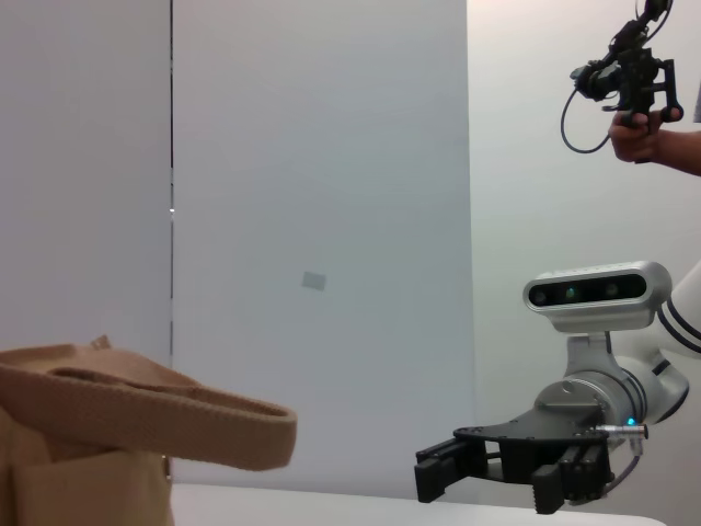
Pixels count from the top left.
how far away is pixel (452, 80) from the camera in this shot
(A) 90.2 cm (B) 189.5 cm
(A) 90.2 cm
What distance is pixel (56, 287) from the camera at?
(A) 74.7 cm (B) 160.9 cm
(A) 74.7 cm
How far does pixel (452, 80) sit from pixel (264, 230)?
(A) 33.4 cm (B) 68.6 cm
(A) 33.4 cm
What is the Euclidean distance between pixel (200, 327) and pixel (56, 287)?
(A) 14.1 cm (B) 26.7 cm
(B) 26.7 cm
Estimate the camera's range to pixel (242, 35).
(A) 204.2 cm (B) 427.6 cm (C) 46.5 cm (D) 97.5 cm
(D) 97.5 cm
What's the depth of pixel (386, 461) in this frame?
(A) 12.9 cm (B) 90.3 cm (C) 47.2 cm (D) 24.7 cm
(B) 90.3 cm
So how far away from us is pixel (240, 39) in this picture?
(A) 97.5 cm (B) 48.7 cm
(A) 97.5 cm
